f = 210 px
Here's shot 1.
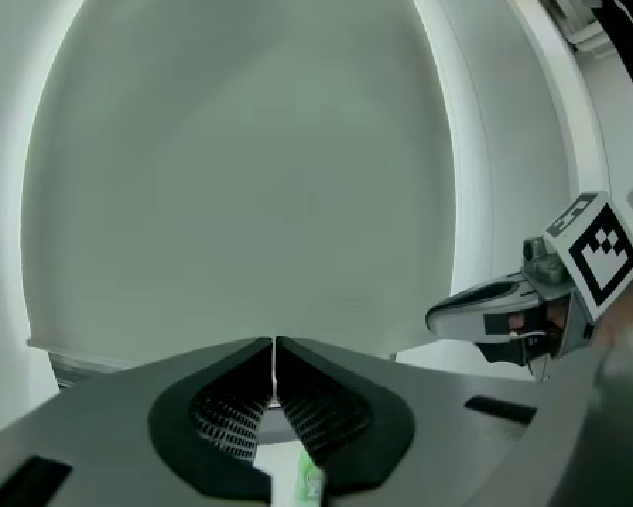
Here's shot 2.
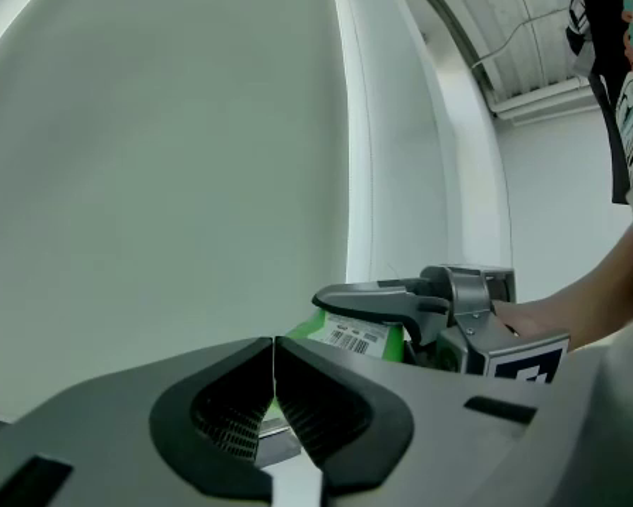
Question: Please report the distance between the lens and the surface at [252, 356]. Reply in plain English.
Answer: The photo places the surface at [252, 356] at a depth of 85 mm.

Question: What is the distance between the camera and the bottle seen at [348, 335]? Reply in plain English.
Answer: The depth of the bottle seen at [348, 335] is 166 mm.

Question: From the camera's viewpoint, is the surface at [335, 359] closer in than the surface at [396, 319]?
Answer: Yes

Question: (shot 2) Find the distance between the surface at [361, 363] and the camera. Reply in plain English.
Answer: Relative to the camera, the surface at [361, 363] sits at a depth of 82 mm.

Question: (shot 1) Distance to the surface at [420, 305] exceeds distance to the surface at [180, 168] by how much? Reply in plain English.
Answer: From the viewpoint, the surface at [420, 305] is farther than the surface at [180, 168] by approximately 167 mm.

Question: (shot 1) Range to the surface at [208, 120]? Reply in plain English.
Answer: From where the picture was taken, the surface at [208, 120] is about 227 mm away.

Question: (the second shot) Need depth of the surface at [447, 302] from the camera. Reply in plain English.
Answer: From the lens, the surface at [447, 302] is about 162 mm away.

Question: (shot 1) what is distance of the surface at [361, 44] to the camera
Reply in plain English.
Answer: The distance from the camera to the surface at [361, 44] is 286 mm.

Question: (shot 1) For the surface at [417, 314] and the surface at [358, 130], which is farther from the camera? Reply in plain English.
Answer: Seen from the camera, of the surface at [417, 314] and the surface at [358, 130] the further one is the surface at [417, 314].

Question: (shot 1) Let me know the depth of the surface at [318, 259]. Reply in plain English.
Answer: The surface at [318, 259] sits 307 mm from the camera.

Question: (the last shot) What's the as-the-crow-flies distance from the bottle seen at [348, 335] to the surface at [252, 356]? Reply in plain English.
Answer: The estimated distance from the surface at [252, 356] to the bottle seen at [348, 335] is 98 mm.

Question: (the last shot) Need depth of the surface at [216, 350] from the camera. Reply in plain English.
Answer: The camera sees the surface at [216, 350] at a depth of 84 mm.

